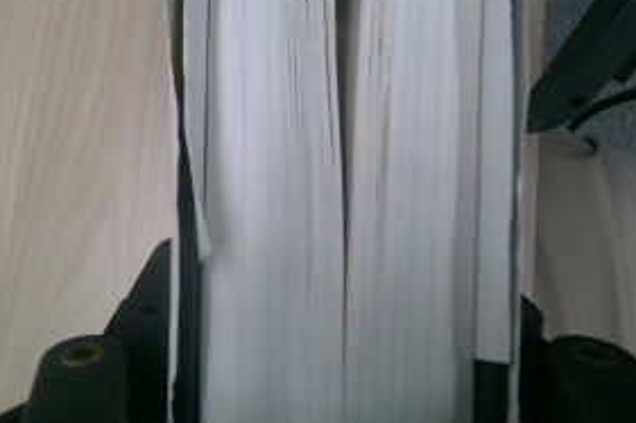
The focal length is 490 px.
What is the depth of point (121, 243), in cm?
28.0
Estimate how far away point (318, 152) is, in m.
0.07
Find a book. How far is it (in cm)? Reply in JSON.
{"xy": [349, 75], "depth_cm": 6.9}
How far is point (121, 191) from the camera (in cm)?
28.6
